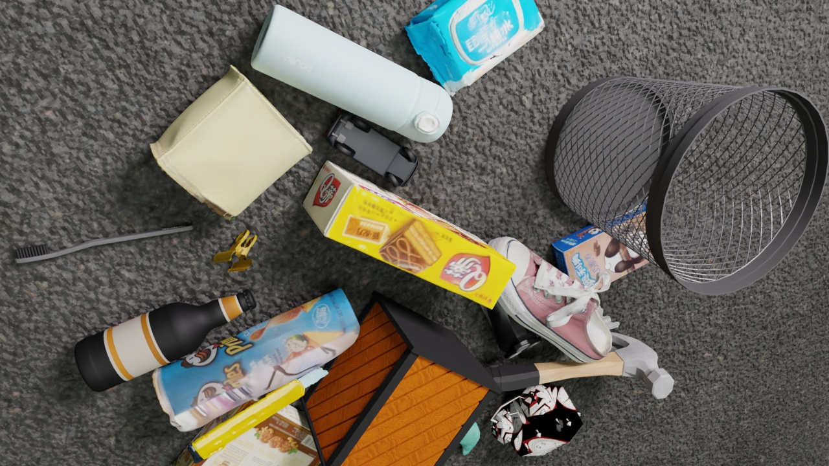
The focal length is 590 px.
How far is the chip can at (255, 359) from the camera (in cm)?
68.3
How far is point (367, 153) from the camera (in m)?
0.65
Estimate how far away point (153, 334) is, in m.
0.61
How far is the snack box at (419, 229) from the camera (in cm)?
67.5
